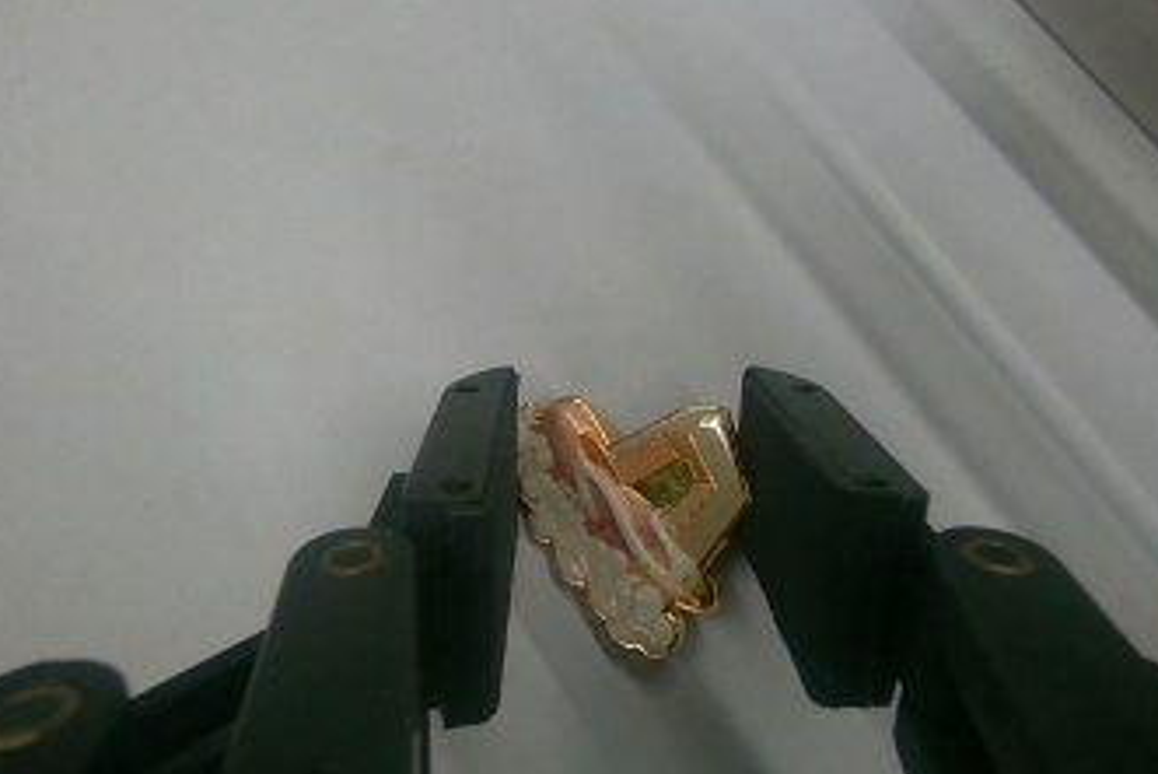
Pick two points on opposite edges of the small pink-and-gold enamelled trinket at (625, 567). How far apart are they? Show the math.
Physical size ≈ 2.9 cm
Edges: (620, 644), (635, 431)
Size in the image = √((635 − 620)² + (644 − 431)²) = 214 px
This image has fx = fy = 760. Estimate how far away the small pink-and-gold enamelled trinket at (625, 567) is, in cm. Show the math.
Depth = focal length × physical size / size in the image = 760 × 2.9 / 214 = 10.3 cm
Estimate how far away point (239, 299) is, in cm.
11.7
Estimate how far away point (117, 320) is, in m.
0.116
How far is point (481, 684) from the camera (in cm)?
7.3
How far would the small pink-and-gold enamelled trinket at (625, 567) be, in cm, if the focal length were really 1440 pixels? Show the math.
Depth = focal length × physical size / size in the image = 1440 × 2.9 / 214 = 19.5 cm
